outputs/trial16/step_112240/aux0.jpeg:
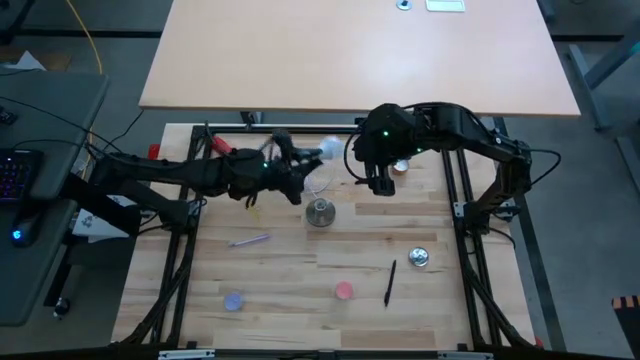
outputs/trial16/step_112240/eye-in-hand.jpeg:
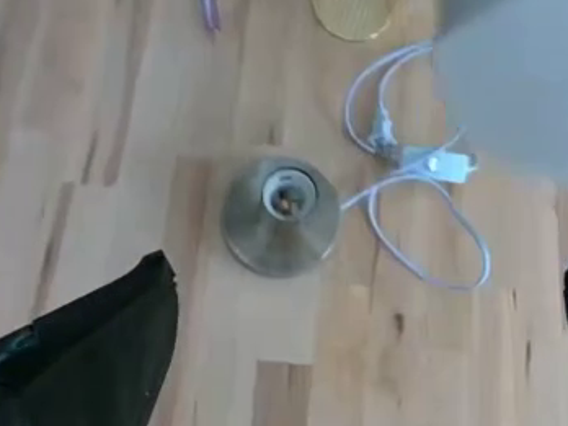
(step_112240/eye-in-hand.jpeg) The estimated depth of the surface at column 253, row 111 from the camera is 47.1 cm.
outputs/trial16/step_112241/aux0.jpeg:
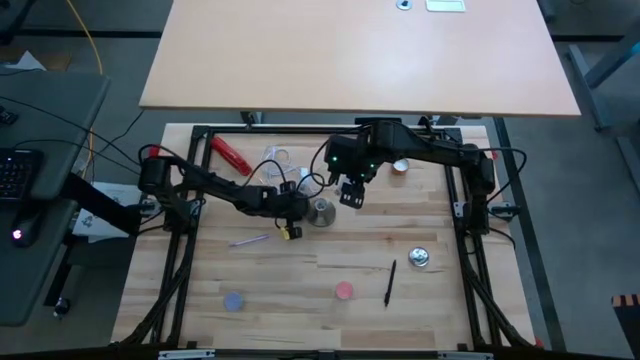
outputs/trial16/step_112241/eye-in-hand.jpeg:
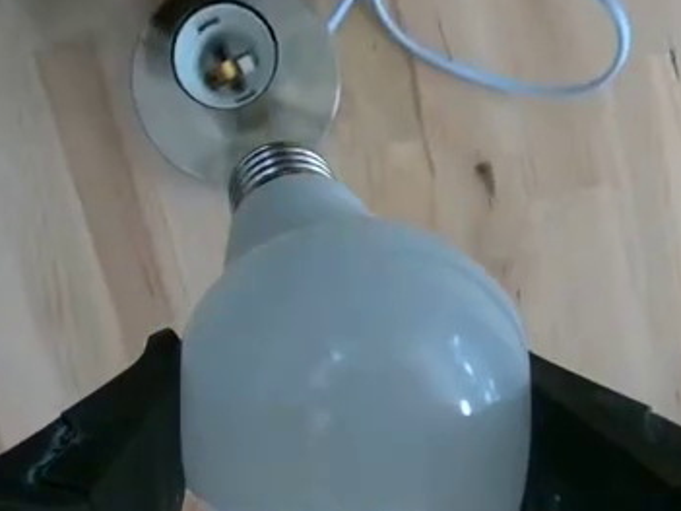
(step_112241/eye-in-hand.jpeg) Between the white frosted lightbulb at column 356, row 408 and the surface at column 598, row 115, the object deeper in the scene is the surface at column 598, row 115.
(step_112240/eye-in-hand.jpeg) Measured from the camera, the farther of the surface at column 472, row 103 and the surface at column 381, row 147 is the surface at column 381, row 147.
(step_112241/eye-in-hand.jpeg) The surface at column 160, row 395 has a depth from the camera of 7.9 cm.
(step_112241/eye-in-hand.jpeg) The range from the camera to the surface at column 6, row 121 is 29.8 cm.
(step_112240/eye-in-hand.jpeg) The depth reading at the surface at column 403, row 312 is 44.2 cm.
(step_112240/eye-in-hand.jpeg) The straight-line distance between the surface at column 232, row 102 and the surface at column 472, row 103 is 37.6 cm.
